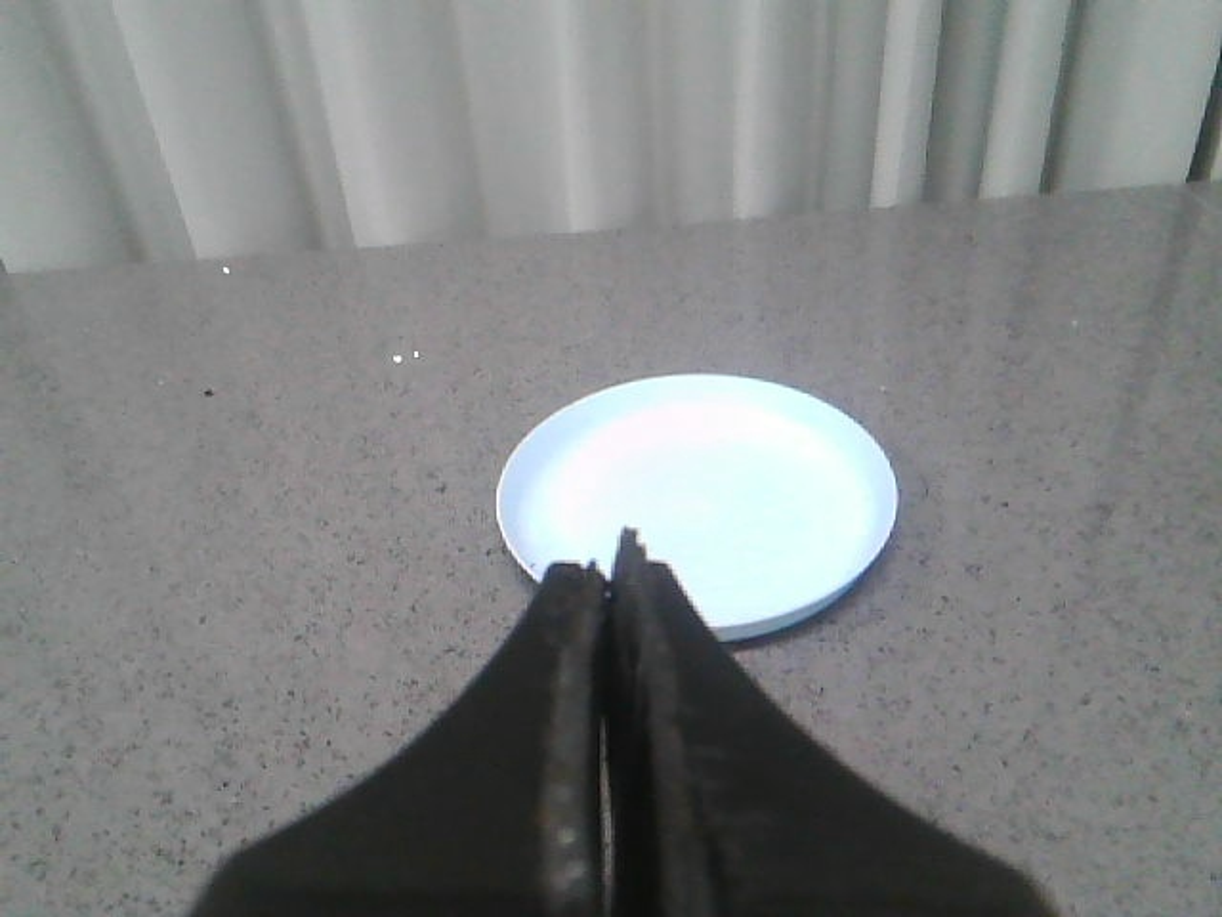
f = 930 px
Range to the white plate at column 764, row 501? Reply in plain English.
It's 45.3cm away.

